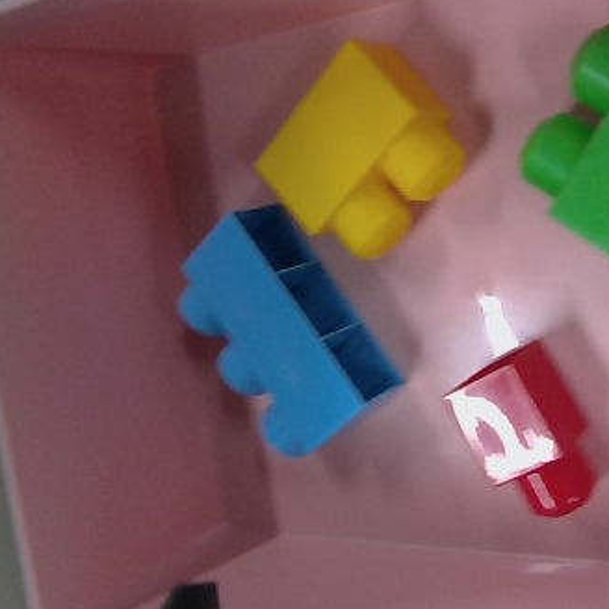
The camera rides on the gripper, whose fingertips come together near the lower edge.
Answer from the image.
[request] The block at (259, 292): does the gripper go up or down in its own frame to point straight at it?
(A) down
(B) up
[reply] B
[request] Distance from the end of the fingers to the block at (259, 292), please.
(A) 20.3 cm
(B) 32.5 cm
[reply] A
